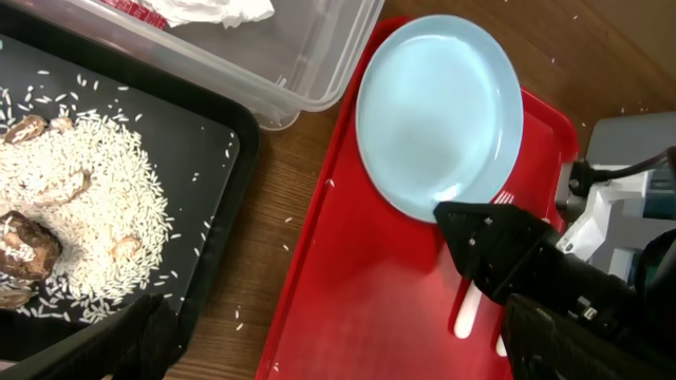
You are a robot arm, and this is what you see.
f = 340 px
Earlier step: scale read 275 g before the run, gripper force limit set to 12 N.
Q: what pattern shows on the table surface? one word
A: Woodgrain
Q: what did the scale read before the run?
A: The scale read 275 g.
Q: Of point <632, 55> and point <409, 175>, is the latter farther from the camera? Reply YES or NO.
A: NO
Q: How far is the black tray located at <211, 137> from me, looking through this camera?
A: 26.1 cm
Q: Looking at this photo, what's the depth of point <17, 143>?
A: 21.5 cm
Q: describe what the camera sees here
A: A black tray with scattered rice and brown lumps sits on the left, a clear plastic container is at the top, and a red tray with a pale blue plate and white cutlery is on the right, with dark gripper parts in view.
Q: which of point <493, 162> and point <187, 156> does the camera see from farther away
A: point <493, 162>
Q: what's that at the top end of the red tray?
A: It's a round, pale blue plate.
